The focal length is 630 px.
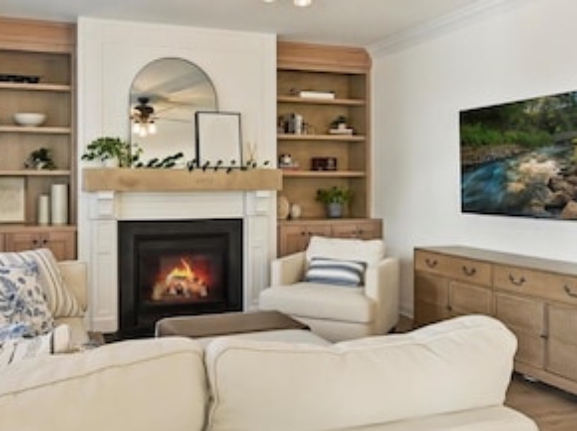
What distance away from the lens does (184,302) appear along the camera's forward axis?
17.8ft

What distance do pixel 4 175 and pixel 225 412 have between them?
14.9 feet

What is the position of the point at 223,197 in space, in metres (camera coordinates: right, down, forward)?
(-0.58, -0.16, 5.49)

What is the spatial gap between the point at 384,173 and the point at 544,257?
2012mm

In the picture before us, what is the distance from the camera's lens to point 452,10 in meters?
4.90

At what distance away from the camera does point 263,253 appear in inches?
221

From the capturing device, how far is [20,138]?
5.38 meters

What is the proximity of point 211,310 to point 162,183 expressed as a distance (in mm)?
1242

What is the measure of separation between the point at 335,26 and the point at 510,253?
2.30 metres

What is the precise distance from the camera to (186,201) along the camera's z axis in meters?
5.37

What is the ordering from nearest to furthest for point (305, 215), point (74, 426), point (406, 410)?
point (74, 426), point (406, 410), point (305, 215)

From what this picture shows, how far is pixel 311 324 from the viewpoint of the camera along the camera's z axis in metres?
4.68

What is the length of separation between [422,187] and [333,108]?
149 cm

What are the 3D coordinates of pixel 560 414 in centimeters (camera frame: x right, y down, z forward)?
(145, 107, 362)

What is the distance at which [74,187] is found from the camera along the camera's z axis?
5.22m

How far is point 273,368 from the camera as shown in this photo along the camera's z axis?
128 cm

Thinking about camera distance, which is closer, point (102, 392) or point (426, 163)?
point (102, 392)

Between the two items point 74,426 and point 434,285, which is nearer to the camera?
point 74,426

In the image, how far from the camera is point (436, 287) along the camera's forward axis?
478cm

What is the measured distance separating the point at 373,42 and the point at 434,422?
505 cm

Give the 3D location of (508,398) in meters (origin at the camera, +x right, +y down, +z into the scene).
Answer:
(1.24, 1.04, 3.82)

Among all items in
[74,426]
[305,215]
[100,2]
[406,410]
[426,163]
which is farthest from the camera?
[305,215]
